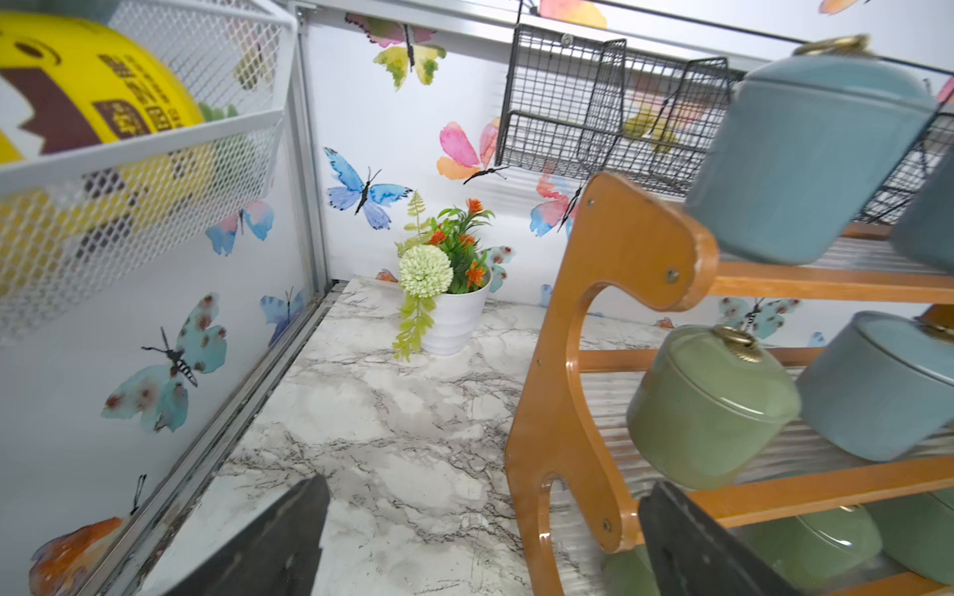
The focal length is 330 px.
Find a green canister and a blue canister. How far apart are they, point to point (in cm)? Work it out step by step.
Green canister: pixel (717, 400), depth ≈ 18.3 cm
Blue canister: pixel (826, 118), depth ≈ 14.4 cm
Gap in the image plane ≈ 12.6 cm
Depth gap = 18.3 - 14.4 = 3.9 cm
Straight-line distance = √(gap in the image plane² + depth gap²) = √(12.6² + 3.9²) = 13.2 cm
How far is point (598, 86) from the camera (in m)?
0.44
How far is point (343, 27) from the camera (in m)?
0.42
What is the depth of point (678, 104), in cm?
45.2
